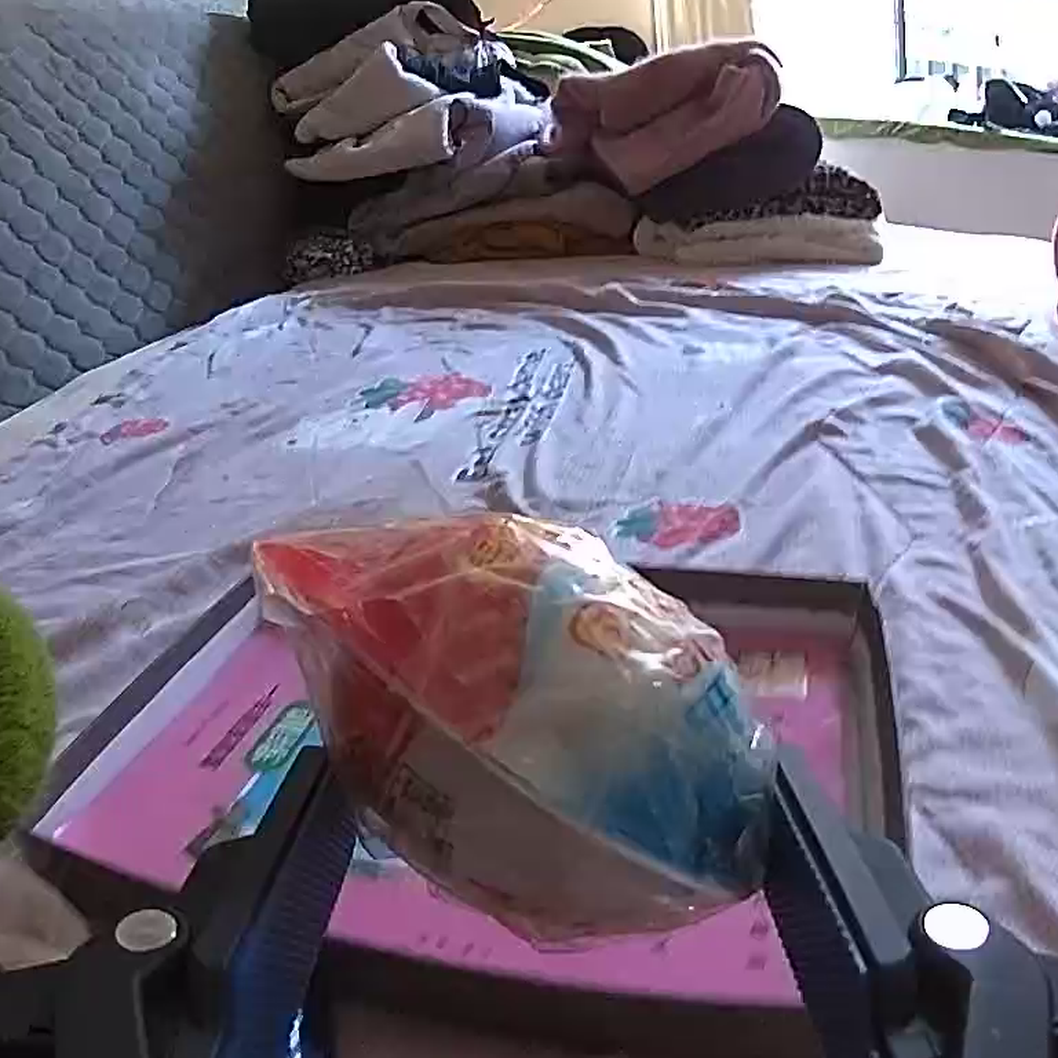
The width across the plastic-wrapped snack bowl at pixel (535, 722) works out to 4.9 cm.
The plastic-wrapped snack bowl at pixel (535, 722) appears at a camera distance of 9.1 cm.
